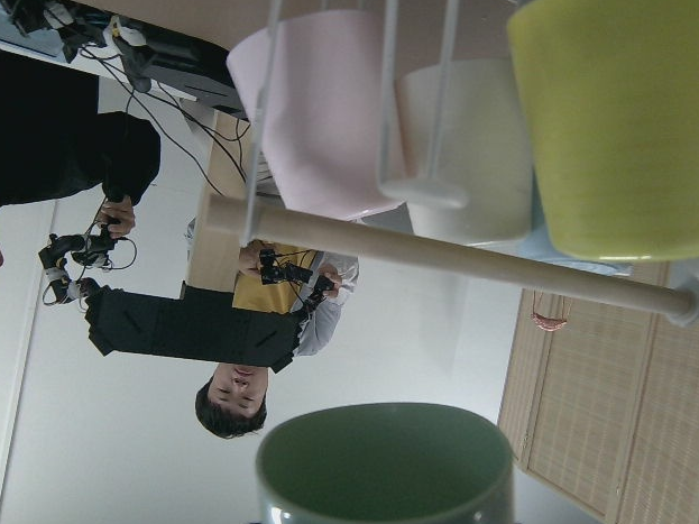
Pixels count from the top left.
Operator: camera to pixel (x=410, y=20) distance pls
In centimeters, please. Use a full sentence.
Robot: As far as I can tell, pixel (x=410, y=20) is 37.2 cm from the camera.
Operator: Which is the far one, pixel (x=559, y=71) or pixel (x=651, y=493)? Tell me briefly.
Robot: For pixel (x=559, y=71) versus pixel (x=651, y=493), the deeper object is pixel (x=651, y=493).
Operator: How much distance separates the camera from pixel (x=621, y=405)? In centimeters, please. Tell me briefly.
Robot: The camera sees pixel (x=621, y=405) at a depth of 138.7 cm.
Operator: What is the depth value of pixel (x=583, y=153)? In centimeters, please. Tell me briefly.
Robot: The distance from the camera to pixel (x=583, y=153) is 19.2 cm.
Operator: Please tell me the depth of pixel (x=558, y=407) as seen from the camera. In centimeters, please. Tell me briefly.
Robot: Pixel (x=558, y=407) lies at roughly 163.5 cm from the camera.
